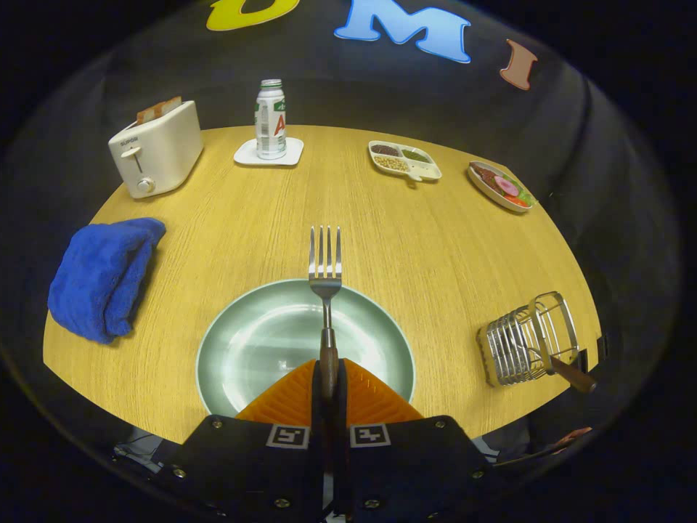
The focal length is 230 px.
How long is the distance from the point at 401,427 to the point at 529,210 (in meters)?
0.702

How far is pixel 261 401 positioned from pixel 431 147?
0.753 metres

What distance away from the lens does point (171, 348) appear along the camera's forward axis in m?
0.172

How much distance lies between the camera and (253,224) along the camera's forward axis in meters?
0.292

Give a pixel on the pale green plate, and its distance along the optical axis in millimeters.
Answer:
(240, 349), 190 millimeters

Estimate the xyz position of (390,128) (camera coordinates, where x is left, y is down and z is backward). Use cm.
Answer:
(-13.2, -44.9, -57.7)

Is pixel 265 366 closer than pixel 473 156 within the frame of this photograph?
Yes

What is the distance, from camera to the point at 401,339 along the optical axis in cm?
20.1

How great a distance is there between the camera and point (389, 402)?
8.9 centimetres

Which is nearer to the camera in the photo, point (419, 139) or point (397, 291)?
point (397, 291)

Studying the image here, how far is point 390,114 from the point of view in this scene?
53.0cm

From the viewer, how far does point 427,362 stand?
0.226 metres

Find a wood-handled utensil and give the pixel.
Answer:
[571,374]

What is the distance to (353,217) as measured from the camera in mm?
338

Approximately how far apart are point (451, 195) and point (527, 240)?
0.691 ft

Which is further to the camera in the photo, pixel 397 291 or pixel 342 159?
pixel 342 159

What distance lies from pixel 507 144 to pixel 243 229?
889 mm

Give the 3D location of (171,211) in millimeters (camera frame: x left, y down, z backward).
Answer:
(271, -92, -277)

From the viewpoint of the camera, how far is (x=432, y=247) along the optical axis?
0.332 m
